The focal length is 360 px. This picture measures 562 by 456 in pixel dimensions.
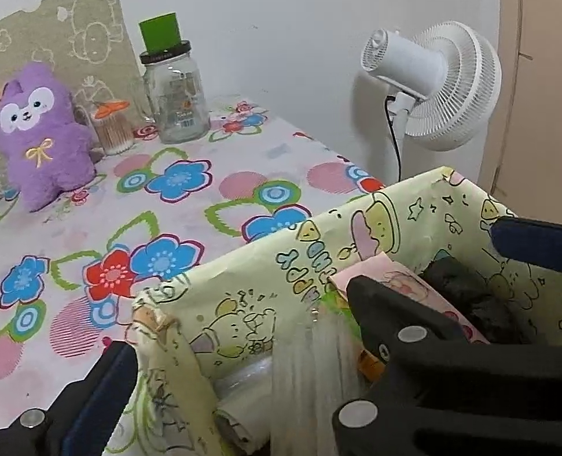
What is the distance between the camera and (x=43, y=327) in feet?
0.86

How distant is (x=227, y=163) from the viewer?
0.43 metres

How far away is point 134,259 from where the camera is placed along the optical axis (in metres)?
0.32

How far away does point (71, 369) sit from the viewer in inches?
8.97

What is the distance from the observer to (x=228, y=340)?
0.604 feet

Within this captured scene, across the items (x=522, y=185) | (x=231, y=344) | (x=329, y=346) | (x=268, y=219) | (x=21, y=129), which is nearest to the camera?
(x=329, y=346)

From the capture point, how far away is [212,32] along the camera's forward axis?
0.56 meters

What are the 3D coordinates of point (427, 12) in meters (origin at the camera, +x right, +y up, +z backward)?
(0.380, 0.558, -0.739)

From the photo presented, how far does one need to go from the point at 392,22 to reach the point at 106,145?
0.68 meters

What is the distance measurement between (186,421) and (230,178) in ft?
1.04

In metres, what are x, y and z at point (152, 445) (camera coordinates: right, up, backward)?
(-0.080, -0.136, -0.183)

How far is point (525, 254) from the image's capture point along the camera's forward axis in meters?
0.13

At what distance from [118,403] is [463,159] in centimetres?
129.6

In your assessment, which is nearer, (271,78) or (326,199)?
(326,199)

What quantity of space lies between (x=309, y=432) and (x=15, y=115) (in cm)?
52.6

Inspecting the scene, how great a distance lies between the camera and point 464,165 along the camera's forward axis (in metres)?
1.16

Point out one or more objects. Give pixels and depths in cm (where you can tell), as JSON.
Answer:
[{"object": "green lid", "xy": [160, 34], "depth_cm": 40.4}, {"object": "clear plastic bag roll", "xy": [308, 393]}, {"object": "purple plush toy", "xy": [42, 133], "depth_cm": 39.6}, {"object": "yellow cartoon-print box", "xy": [259, 273], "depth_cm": 16.8}]

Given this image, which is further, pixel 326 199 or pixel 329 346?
pixel 326 199
